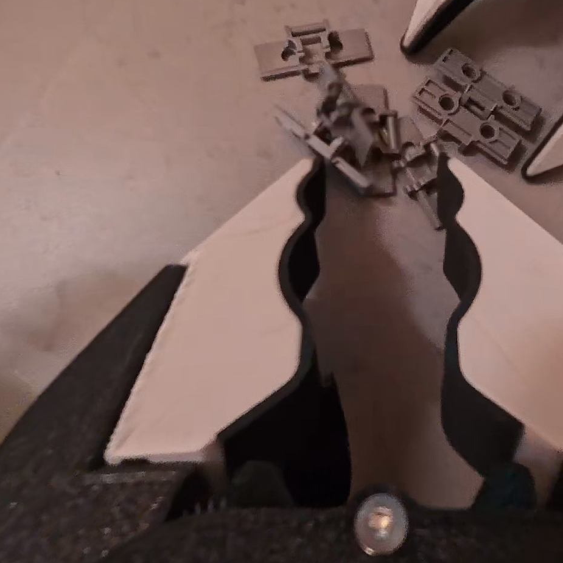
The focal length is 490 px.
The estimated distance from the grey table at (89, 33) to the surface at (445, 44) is 4.7 in.
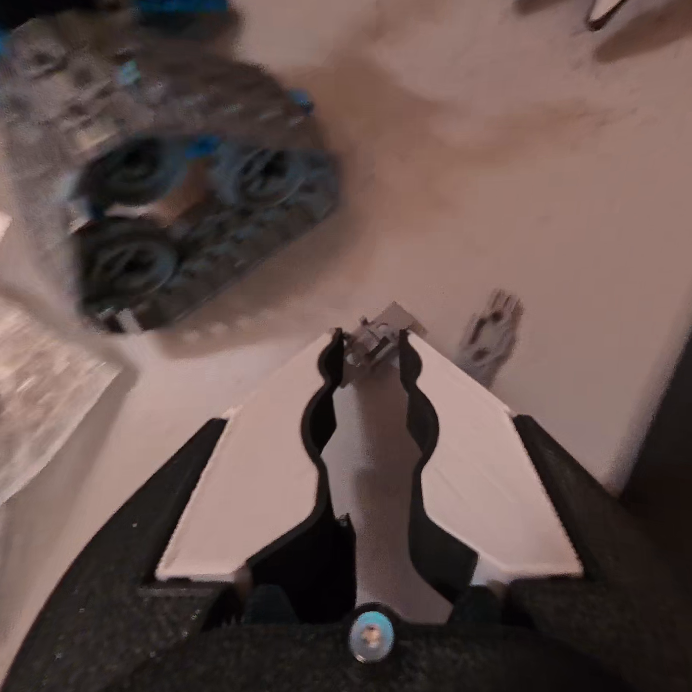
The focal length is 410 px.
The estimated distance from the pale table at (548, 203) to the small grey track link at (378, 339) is 3.6 in.
